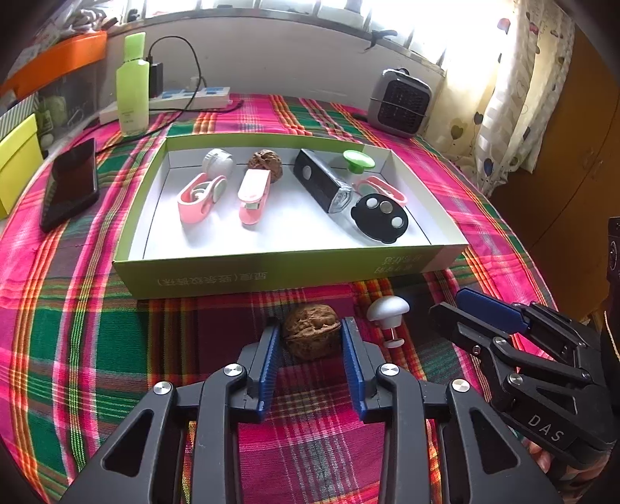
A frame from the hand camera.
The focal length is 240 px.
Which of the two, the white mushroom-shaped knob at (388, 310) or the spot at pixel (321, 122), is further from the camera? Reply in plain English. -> Of the white mushroom-shaped knob at (388, 310) and the spot at pixel (321, 122), the one sitting further away is the spot at pixel (321, 122).
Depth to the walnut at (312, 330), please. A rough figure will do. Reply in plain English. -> Along the camera's viewing axis, the walnut at (312, 330) is 11 centimeters out.
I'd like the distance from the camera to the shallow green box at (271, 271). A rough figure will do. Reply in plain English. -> Along the camera's viewing axis, the shallow green box at (271, 271) is 12 centimeters out.
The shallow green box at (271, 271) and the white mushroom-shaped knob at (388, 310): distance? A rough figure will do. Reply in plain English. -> Between the shallow green box at (271, 271) and the white mushroom-shaped knob at (388, 310), the distance is 7 centimeters.
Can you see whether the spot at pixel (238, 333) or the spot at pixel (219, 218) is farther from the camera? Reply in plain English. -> Of the spot at pixel (238, 333) and the spot at pixel (219, 218), the one farther from the camera is the spot at pixel (219, 218).
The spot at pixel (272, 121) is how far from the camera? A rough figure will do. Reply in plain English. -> The camera sees the spot at pixel (272, 121) at a depth of 31 centimeters.
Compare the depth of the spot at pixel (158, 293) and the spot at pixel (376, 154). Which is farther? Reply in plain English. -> Ranking the spot at pixel (158, 293) and the spot at pixel (376, 154) by depth, the farther comes out as the spot at pixel (376, 154).
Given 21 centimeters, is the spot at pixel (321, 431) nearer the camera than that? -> yep
